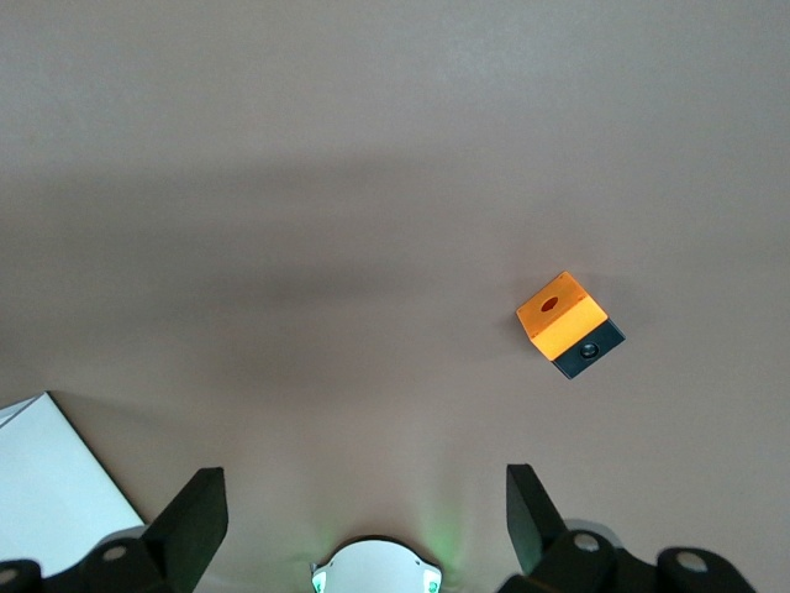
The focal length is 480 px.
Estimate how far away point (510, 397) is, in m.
0.579
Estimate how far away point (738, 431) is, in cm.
59.0
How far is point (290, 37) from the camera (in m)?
0.438
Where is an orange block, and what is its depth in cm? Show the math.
Pixel: (561, 314)
Endpoints: (531, 339), (587, 294)
Size in the image = √((587 - 531)² + (339 - 294)²) = 72 px
Physical size ≈ 6.8 cm
Depth = focal length · physical size / size in the image = 480 · 6.8 / 72 = 45.3 cm
